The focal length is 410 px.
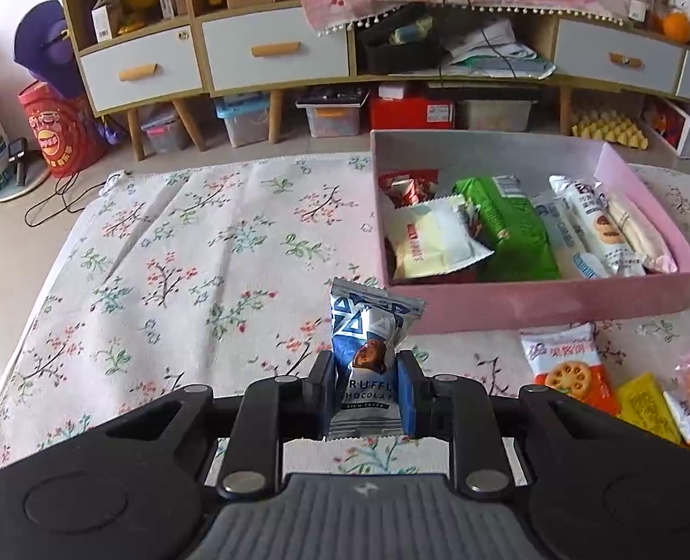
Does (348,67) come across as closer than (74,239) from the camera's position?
No

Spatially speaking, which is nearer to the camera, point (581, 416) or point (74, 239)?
point (581, 416)

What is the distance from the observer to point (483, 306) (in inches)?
9.34

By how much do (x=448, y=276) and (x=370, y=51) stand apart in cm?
85.0

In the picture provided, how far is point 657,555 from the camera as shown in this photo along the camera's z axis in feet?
0.113

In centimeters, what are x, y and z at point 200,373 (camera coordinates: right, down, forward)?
(-9.2, 5.9, 24.7)

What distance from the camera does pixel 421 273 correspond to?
235mm

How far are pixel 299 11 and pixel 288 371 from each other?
2.931ft

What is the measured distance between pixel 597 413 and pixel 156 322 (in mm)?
279

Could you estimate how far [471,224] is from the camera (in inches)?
11.20

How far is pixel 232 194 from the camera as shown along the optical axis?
375 mm

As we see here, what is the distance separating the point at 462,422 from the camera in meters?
0.080

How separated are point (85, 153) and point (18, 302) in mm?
595

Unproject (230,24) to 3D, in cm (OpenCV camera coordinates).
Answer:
(-28.4, -61.2, 83.1)

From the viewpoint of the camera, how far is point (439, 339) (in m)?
0.252

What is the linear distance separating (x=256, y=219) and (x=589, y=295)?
0.871ft

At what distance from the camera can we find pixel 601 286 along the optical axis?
0.225 meters

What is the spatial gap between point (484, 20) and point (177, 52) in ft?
2.664

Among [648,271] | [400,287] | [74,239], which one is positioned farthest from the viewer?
[74,239]

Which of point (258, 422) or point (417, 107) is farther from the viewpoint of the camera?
point (417, 107)

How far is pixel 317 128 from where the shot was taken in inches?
42.84

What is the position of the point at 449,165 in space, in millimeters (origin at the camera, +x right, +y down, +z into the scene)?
(99, -108, 373)

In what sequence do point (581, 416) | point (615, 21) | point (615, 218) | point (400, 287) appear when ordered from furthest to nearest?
point (615, 21), point (615, 218), point (400, 287), point (581, 416)
